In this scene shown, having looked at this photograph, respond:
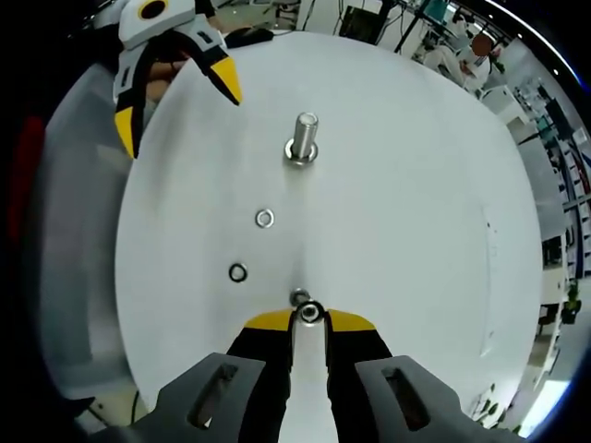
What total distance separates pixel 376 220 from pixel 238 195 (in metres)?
0.153

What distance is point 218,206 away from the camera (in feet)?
0.630

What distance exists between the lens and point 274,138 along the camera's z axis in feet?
0.710

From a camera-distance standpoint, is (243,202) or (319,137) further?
(319,137)

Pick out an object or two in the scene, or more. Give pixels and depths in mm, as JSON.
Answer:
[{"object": "bolt", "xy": [297, 295], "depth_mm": 183}, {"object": "small washer", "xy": [309, 313], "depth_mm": 128}]

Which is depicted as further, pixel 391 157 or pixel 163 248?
pixel 391 157

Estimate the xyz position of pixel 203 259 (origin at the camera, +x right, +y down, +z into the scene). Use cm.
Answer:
(-10.0, 3.4, 17.9)

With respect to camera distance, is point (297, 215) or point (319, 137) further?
point (319, 137)

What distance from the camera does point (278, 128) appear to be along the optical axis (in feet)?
0.722

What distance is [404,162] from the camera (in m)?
0.235

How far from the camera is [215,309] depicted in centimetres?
17.0

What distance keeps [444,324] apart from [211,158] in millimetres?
375

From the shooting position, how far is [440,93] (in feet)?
1.017

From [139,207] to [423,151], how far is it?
40.4 centimetres

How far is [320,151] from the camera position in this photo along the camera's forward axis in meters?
0.220

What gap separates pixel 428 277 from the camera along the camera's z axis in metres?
0.205

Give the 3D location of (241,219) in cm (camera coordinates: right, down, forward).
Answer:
(-6.1, -0.7, 19.2)

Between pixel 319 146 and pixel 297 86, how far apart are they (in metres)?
0.121
